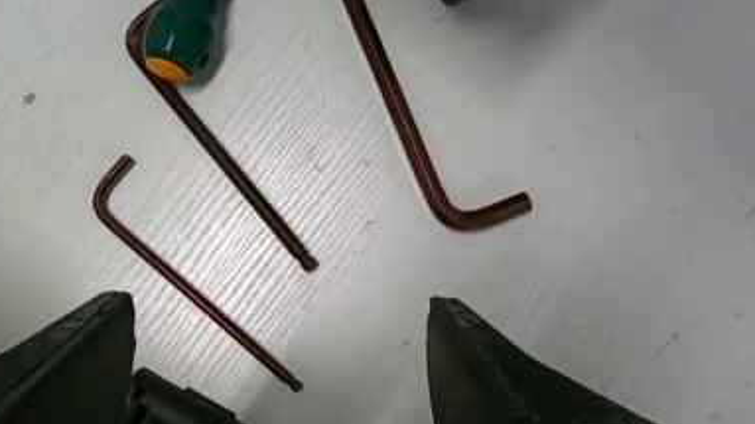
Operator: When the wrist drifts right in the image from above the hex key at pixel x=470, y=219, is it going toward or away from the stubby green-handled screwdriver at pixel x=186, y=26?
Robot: away from
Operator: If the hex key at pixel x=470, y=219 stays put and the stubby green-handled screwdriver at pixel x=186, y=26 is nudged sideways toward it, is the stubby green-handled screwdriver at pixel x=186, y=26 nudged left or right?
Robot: right
